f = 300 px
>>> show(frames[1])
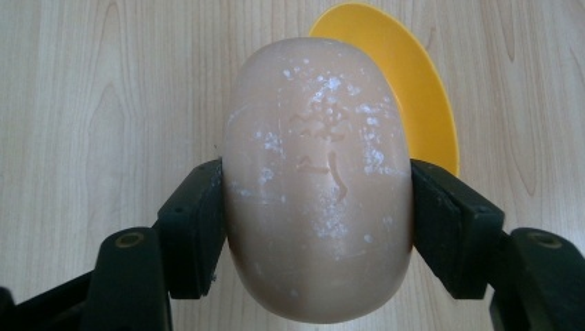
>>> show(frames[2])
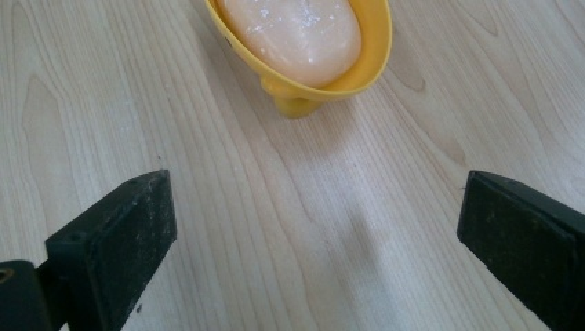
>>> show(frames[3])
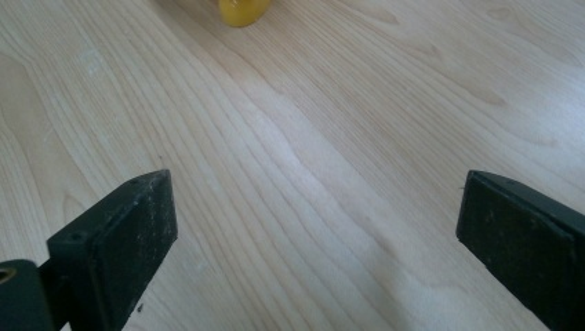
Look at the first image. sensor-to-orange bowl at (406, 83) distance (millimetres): 164
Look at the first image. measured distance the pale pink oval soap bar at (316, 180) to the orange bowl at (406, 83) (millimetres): 118
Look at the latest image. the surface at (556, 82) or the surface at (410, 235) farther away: surface at (556, 82)
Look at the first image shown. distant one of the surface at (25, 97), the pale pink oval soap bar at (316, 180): surface at (25, 97)
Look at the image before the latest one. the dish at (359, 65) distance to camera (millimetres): 144
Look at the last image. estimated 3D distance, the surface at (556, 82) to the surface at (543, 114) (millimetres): 26
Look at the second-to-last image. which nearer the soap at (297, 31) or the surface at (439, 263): soap at (297, 31)
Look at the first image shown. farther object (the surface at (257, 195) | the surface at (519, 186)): surface at (519, 186)
